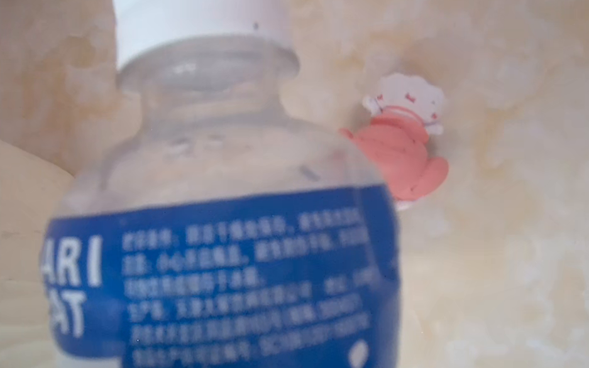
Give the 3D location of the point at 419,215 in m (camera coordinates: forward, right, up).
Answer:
(0.244, 0.068, -0.018)

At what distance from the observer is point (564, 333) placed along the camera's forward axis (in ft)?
0.719

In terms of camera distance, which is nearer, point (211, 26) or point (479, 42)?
point (211, 26)

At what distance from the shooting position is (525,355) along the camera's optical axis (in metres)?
0.220

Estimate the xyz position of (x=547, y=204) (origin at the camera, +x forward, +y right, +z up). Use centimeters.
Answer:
(23.2, 12.8, -1.2)

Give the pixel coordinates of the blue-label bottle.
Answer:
(235, 336)

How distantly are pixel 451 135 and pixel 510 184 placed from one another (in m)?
0.039

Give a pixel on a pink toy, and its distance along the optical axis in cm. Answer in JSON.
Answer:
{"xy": [404, 159], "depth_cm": 22.2}

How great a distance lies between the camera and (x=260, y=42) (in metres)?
0.071

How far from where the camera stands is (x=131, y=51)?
6.8cm

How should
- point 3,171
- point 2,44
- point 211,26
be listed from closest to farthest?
point 211,26 → point 3,171 → point 2,44

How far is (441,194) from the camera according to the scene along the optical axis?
244 millimetres

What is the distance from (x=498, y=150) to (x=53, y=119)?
0.996 ft

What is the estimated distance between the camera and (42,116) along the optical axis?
1.045ft

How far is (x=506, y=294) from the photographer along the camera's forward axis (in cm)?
22.7

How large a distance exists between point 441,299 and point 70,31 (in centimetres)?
31.9

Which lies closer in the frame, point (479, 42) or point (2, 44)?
point (479, 42)

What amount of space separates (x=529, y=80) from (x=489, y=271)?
0.097 meters

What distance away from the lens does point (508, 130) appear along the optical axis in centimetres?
24.3
